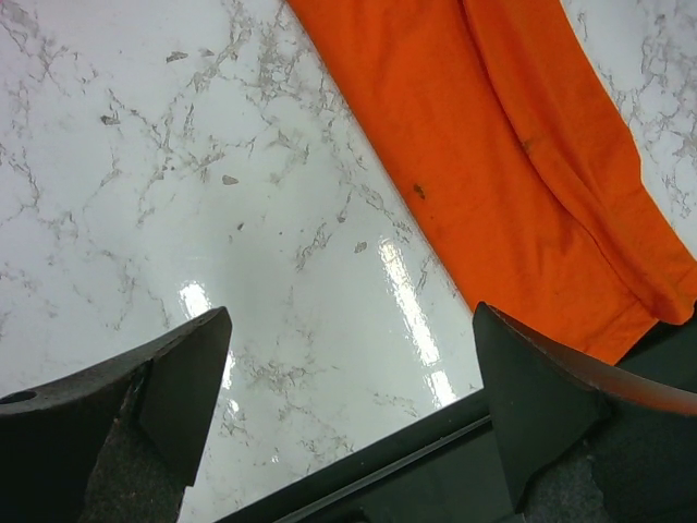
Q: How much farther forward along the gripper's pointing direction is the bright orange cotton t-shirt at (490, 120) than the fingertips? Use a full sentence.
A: In the gripper's forward direction, the gap from the tips to the bright orange cotton t-shirt at (490, 120) measures 21.6 centimeters.
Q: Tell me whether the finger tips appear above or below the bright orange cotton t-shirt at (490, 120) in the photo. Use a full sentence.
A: The finger tips appear below the bright orange cotton t-shirt at (490, 120) in the photo.
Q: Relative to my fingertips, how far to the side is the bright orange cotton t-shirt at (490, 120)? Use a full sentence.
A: To line the gripper up with the bright orange cotton t-shirt at (490, 120), it needs to move 10.8 centimeters to the right.
